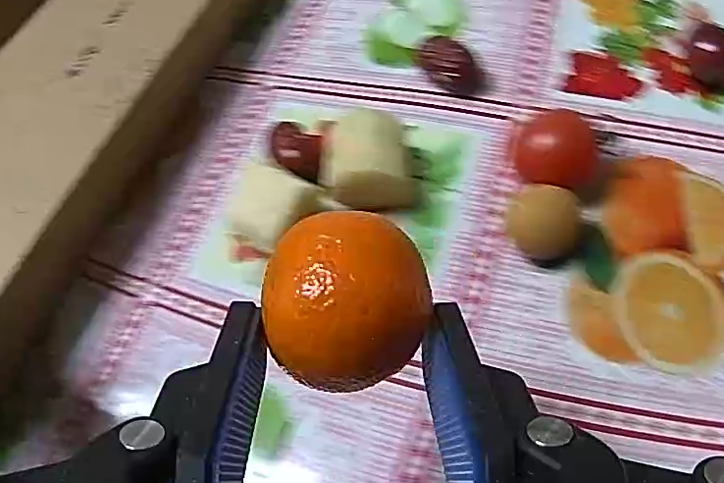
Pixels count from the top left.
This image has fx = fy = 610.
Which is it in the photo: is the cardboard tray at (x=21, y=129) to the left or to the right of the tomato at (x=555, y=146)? left
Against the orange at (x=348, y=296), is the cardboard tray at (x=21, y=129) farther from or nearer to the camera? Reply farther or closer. farther
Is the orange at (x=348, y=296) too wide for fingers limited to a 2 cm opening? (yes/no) yes
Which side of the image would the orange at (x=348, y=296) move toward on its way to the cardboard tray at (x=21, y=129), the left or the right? left
